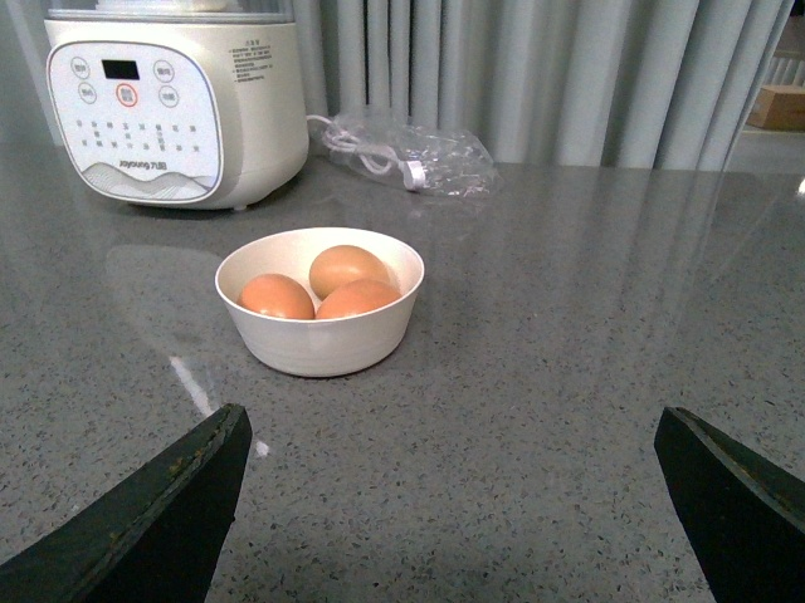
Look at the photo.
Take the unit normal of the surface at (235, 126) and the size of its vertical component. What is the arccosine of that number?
88 deg
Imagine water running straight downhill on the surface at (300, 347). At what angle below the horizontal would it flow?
76 deg
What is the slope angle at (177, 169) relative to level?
89 deg
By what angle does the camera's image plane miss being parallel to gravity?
30 deg
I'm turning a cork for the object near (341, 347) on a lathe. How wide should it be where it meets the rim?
0.112 m
